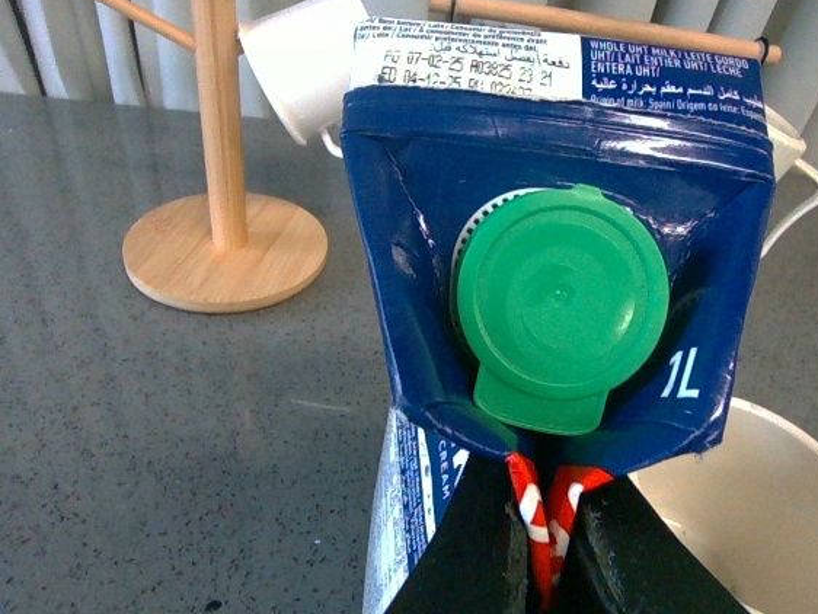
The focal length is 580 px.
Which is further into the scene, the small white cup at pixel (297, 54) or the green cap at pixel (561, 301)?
The small white cup
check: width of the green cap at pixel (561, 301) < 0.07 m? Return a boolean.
True
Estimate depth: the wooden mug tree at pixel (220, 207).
36.2 cm
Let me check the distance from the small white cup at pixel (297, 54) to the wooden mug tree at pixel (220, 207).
11.6 cm
